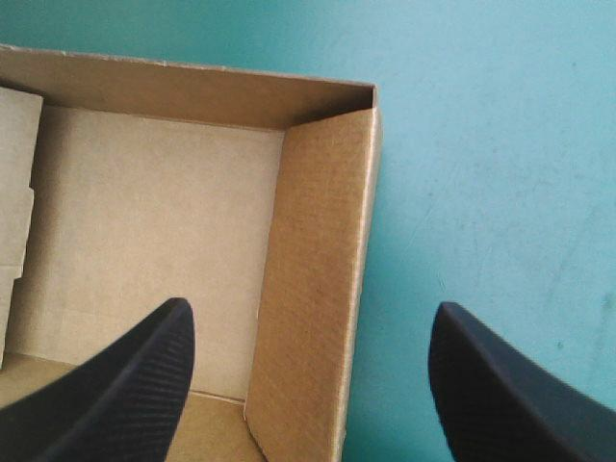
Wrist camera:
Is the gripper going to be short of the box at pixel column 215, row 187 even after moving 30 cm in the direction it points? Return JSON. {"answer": false}
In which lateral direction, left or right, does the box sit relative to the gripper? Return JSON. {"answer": "left"}
